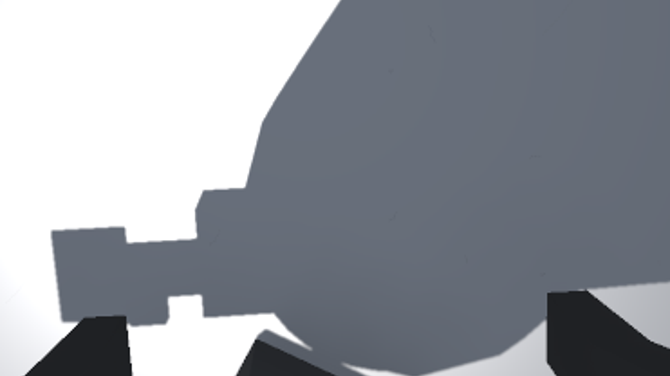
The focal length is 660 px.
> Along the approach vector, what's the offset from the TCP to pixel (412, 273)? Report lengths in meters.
roughly 0.029m
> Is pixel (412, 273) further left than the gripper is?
no
